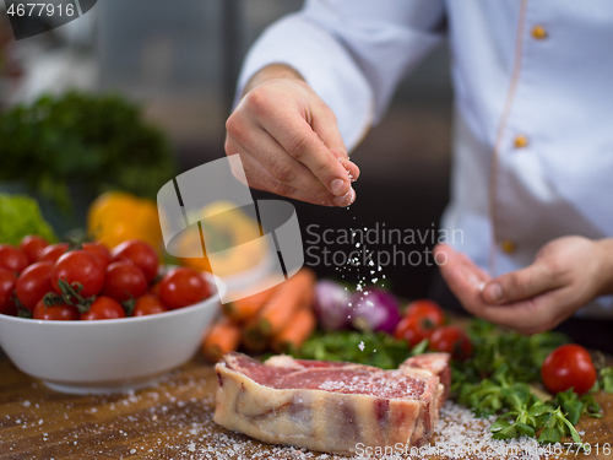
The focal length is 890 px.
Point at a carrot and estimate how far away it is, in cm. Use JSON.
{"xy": [287, 302], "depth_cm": 94.5}
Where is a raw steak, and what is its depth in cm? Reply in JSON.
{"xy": [331, 402], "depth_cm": 68.2}
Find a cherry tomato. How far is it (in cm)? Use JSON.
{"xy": [79, 271], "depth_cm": 73.4}
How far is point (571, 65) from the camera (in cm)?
88.8
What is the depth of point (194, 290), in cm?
78.3
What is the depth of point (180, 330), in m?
0.777
